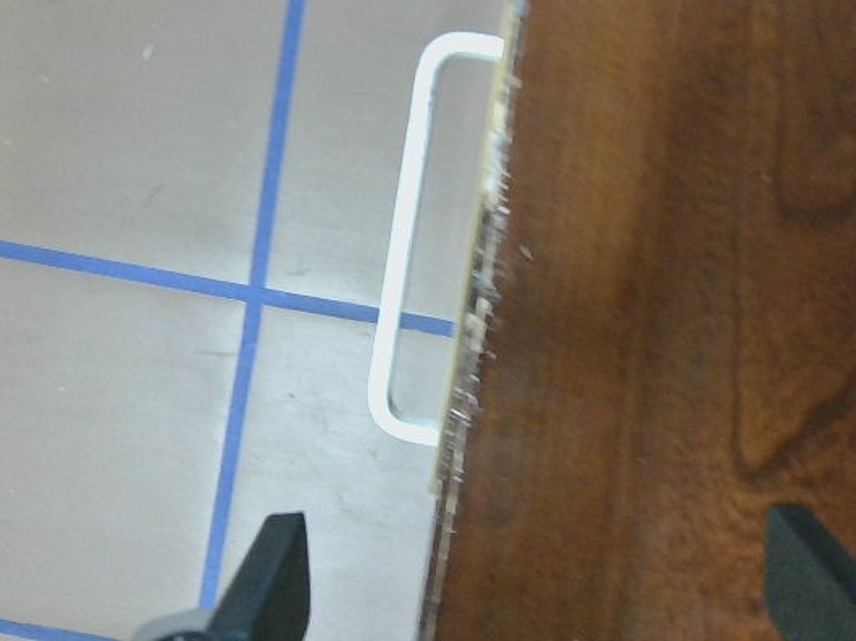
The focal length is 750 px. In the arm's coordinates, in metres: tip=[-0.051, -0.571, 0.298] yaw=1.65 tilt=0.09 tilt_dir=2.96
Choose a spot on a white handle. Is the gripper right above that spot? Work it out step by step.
White handle: at (399, 270)
Spot straight below the gripper: (506, 418)
Error right in the picture ≈ -0.053 m
Error up in the picture ≈ 0.041 m
Picture right, in the arm's axes = (cos(yaw), sin(yaw)) = (cos(1.65), sin(1.65)) = (-0.079, 0.997)
Picture up, in the arm's axes = (-sin(yaw), cos(yaw)) = (-0.997, -0.079)
Move = error right · picture right + error up · picture up = -0.053 · (-0.079, 0.997) + 0.041 · (-0.997, -0.079) = (-0.037, -0.056) m
Target = tip + move = (-0.051, -0.571) + (-0.037, -0.056) = (-0.088, -0.627) m
Distance to move = √((-0.037)² + (-0.056)²) = 0.067 m
Lined up (within 0.02 m)? 0.067 ≥ 0.02, so no
